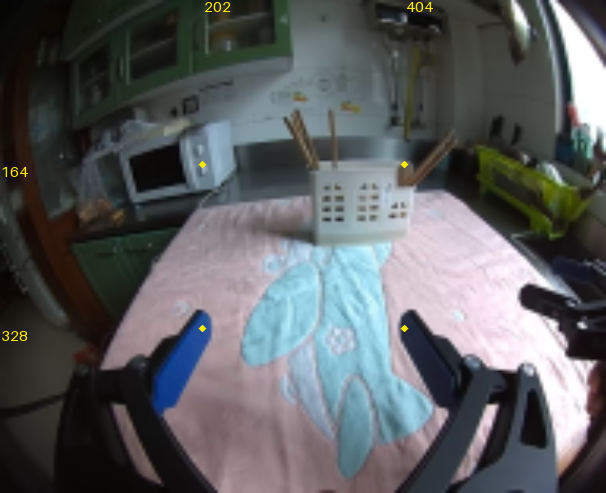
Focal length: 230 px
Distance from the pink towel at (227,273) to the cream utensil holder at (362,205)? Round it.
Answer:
10 in.
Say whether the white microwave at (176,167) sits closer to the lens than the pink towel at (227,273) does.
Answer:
No.
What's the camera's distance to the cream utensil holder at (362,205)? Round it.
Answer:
15 in.
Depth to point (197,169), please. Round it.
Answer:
30 in.
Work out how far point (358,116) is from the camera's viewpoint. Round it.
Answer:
40 in.
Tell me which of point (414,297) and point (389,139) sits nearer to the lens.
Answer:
Point (414,297).
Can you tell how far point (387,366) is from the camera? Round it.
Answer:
9 in.
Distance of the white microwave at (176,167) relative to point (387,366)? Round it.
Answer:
35 in.
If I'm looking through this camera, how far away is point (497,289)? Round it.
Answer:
11 in.
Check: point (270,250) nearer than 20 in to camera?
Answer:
Yes.
